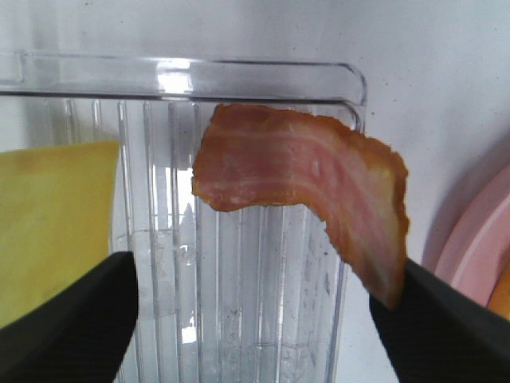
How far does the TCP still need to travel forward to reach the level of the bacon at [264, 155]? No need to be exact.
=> Around 7 cm
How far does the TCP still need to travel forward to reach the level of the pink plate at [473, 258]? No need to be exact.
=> Around 8 cm
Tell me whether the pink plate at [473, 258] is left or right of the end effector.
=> Right
